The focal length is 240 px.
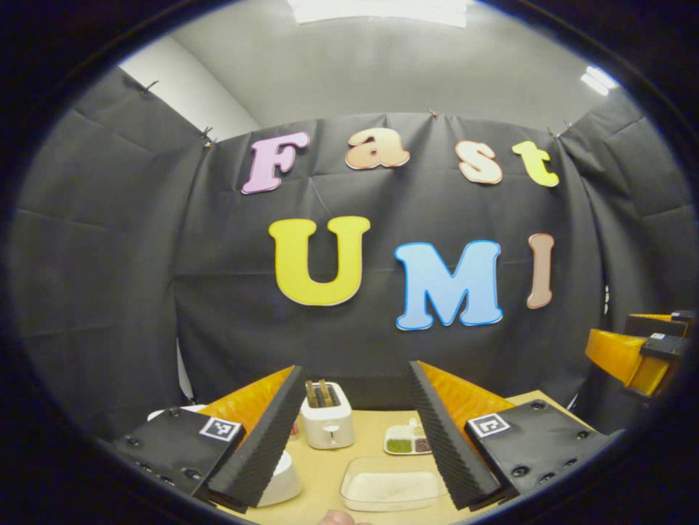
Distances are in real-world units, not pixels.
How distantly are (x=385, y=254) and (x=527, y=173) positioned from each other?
0.64 meters

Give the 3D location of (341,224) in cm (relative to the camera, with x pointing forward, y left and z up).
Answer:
(64.7, 2.2, 12.2)

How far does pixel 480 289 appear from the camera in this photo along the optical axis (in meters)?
0.58

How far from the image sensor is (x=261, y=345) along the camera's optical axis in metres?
0.63

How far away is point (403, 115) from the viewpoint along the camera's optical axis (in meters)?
0.70

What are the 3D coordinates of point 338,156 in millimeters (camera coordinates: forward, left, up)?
(694, 38, 397)

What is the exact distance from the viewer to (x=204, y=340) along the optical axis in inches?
25.69

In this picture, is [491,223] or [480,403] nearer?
[480,403]

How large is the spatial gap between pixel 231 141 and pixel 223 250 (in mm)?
546

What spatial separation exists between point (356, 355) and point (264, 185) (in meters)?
0.68

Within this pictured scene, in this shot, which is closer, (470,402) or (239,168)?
(470,402)

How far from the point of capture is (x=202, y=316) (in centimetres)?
66.2

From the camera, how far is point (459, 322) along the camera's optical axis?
58.3cm

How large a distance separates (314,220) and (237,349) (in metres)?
0.53

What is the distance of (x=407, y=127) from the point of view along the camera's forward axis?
27.06 inches

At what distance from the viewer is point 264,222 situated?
2.235 ft

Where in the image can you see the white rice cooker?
(278, 481)
